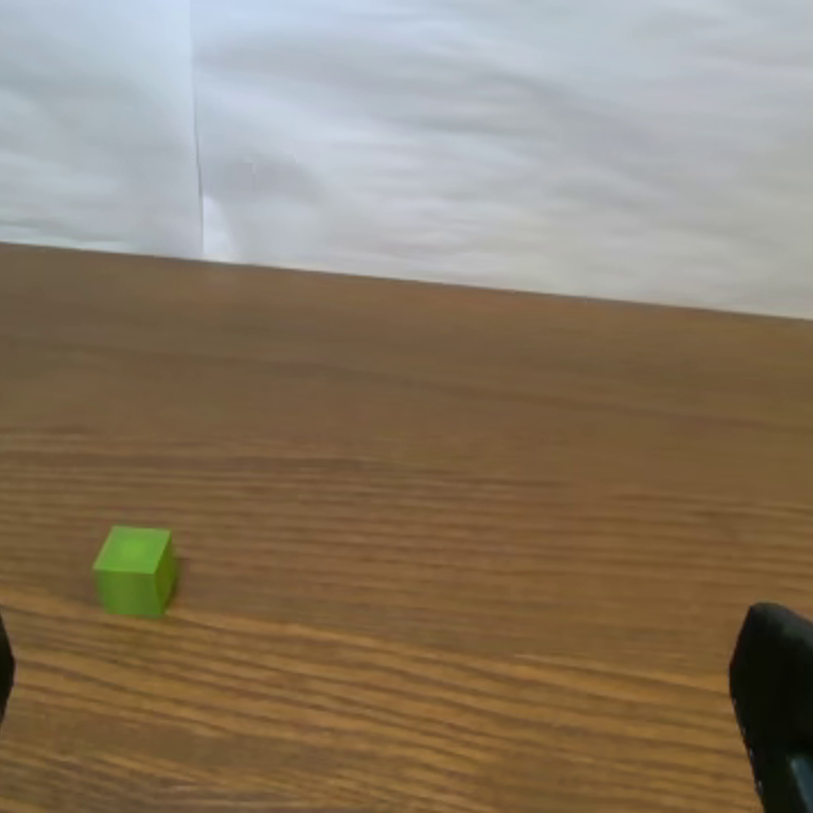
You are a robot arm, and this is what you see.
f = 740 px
Looking at the gripper, is the green cube off to its left or its right? -> left
How much farther forward along the gripper's axis is the green cube than the fingertips? I need it in centimetres. Just the number. -> 14.4
